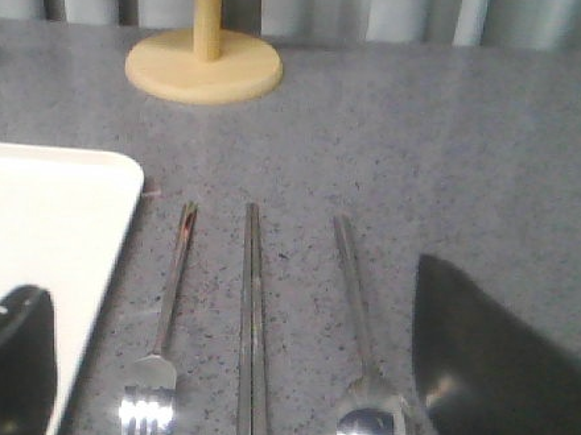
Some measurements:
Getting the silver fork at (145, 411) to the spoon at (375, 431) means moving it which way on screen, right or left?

Right.

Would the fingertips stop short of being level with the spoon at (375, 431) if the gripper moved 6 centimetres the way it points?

Yes.

